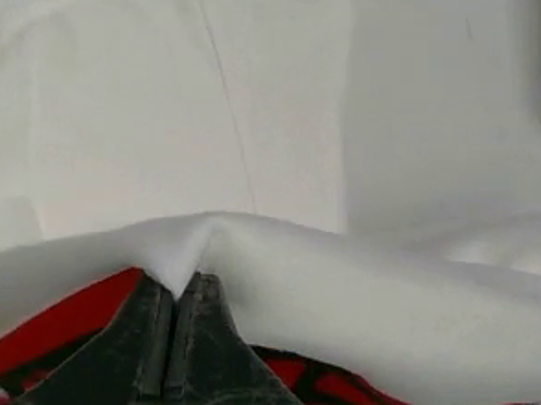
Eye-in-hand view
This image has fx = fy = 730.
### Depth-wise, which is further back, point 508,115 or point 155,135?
Between point 155,135 and point 508,115, the one that lies farther from the camera is point 508,115.

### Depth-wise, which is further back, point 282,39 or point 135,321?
Between point 135,321 and point 282,39, the one that lies farther from the camera is point 282,39.

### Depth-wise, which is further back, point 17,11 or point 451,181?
Between point 451,181 and point 17,11, the one that lies farther from the camera is point 451,181.

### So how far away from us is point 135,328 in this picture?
Measured from the camera, point 135,328 is 10.7 centimetres away.

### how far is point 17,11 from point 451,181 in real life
Going straight from point 451,181 to point 17,11 covers 31.4 centimetres.

